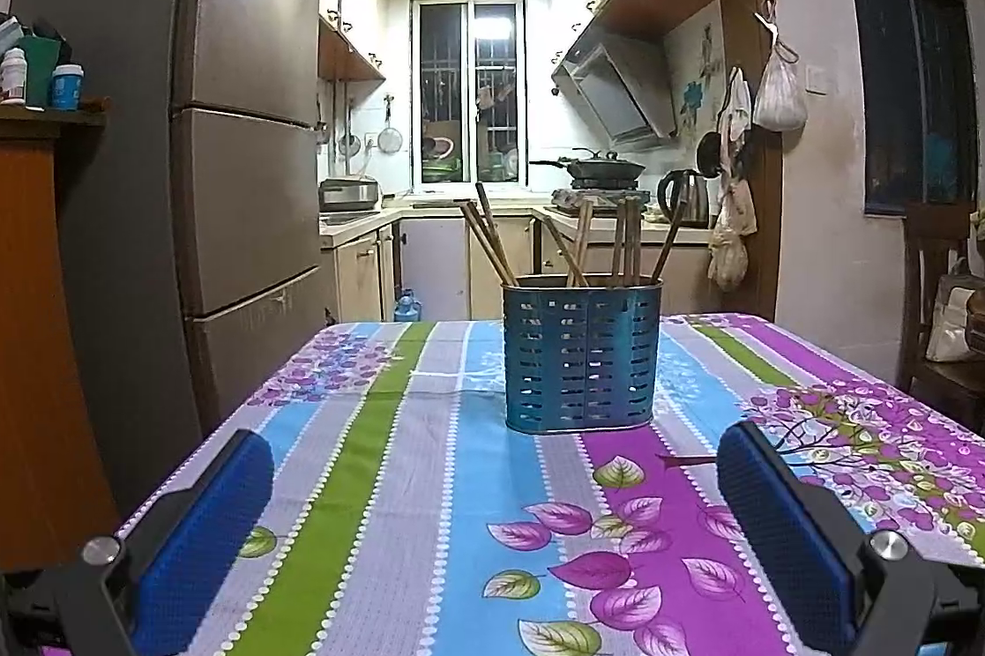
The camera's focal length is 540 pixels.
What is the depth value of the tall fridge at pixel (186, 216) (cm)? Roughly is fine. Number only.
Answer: 77
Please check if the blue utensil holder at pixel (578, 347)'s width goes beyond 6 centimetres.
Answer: yes
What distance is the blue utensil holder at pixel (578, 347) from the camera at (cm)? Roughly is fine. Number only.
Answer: 49
